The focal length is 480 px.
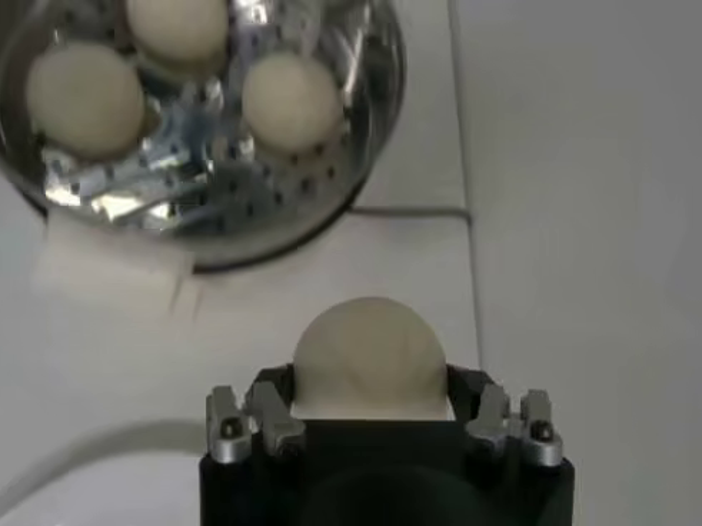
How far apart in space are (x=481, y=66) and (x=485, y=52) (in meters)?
0.025

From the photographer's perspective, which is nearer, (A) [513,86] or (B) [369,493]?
(B) [369,493]

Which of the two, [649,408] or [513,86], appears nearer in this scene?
[649,408]

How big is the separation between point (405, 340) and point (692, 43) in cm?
81.6

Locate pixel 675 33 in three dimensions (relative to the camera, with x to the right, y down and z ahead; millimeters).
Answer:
(513, -362, 750)

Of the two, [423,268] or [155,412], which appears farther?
[423,268]

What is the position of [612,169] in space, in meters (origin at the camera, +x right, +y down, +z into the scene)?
(0.350, -0.125, 0.635)

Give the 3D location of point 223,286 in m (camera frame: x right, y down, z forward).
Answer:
(-0.124, 0.023, 0.461)

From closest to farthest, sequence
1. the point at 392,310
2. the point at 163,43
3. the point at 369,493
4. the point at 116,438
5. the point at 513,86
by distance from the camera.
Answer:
the point at 369,493, the point at 392,310, the point at 163,43, the point at 116,438, the point at 513,86

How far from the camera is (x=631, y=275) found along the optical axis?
23.03 inches

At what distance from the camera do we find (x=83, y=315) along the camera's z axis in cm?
42.0

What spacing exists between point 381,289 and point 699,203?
0.486 m

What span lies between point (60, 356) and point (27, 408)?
47 millimetres

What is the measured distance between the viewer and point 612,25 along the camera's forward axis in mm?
717

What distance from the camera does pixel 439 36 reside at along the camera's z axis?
633 millimetres

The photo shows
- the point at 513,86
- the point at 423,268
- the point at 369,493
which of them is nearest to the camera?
the point at 369,493

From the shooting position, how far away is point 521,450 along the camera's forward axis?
5.97 inches

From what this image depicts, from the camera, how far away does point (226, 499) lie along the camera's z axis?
0.132m

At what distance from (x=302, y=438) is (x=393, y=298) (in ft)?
1.172

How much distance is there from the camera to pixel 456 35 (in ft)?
2.078

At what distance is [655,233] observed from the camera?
617 millimetres

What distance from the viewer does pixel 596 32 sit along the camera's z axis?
704mm

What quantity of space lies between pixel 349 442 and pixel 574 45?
72.3 centimetres
